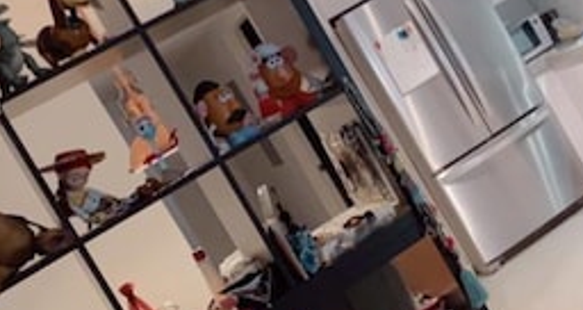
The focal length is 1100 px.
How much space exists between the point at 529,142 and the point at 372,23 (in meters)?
1.18

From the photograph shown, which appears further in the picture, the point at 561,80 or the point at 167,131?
the point at 561,80

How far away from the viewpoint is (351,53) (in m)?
6.54

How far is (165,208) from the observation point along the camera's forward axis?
10.5 ft

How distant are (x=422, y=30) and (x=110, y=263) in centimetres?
357

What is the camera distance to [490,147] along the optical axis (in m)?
6.46

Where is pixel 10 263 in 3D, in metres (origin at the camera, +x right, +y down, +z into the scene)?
(-0.66, 0.26, 2.75)

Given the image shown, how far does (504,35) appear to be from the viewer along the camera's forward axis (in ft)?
21.6

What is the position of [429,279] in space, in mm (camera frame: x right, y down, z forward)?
(394, 355, 3152)

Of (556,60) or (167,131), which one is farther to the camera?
(556,60)

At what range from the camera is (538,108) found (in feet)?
21.7

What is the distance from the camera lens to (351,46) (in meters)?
6.50

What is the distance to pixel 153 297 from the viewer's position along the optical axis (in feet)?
10.5

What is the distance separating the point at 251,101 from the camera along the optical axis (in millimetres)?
3107

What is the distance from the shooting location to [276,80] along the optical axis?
2.98 meters

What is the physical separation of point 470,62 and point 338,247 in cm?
367

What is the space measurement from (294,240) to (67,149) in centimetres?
74

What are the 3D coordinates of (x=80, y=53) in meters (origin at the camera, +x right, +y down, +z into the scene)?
(-0.52, -0.26, 2.86)

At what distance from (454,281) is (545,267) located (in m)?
3.04

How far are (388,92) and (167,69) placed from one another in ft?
12.2
